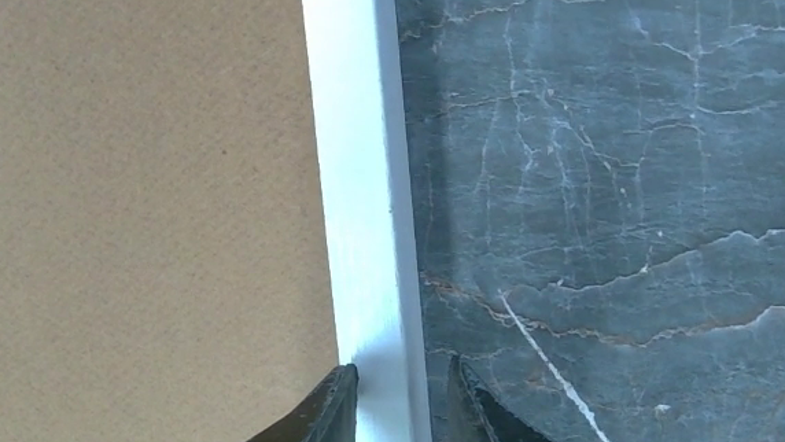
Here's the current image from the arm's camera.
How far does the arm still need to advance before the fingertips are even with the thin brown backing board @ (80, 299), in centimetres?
The fingertips would come level with the thin brown backing board @ (80, 299) after a forward move of 3.5 cm.
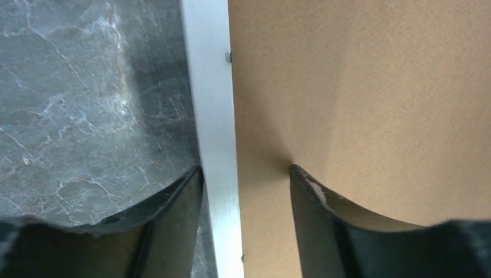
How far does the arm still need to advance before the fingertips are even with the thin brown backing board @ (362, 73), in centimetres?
The fingertips would come level with the thin brown backing board @ (362, 73) after a forward move of 3.8 cm.
